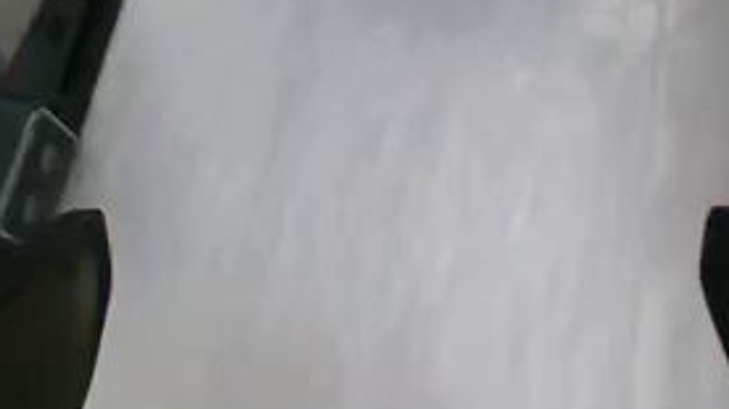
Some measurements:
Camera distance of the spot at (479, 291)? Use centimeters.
31.4 cm

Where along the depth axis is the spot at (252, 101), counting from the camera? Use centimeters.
32.1 cm

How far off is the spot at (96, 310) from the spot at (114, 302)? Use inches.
8.4 in

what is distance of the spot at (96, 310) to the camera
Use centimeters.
9.9 cm

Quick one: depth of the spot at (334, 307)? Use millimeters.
309 mm

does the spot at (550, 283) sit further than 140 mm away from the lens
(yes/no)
yes

